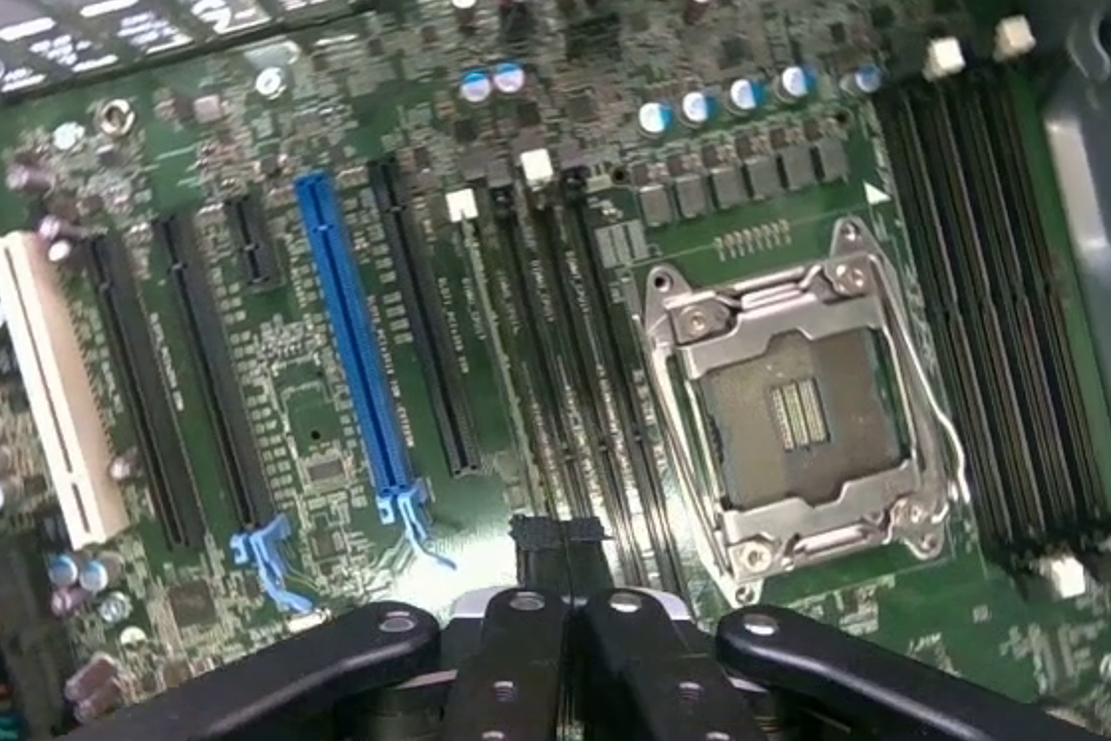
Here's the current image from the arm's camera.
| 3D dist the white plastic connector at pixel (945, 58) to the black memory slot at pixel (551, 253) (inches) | 5 |
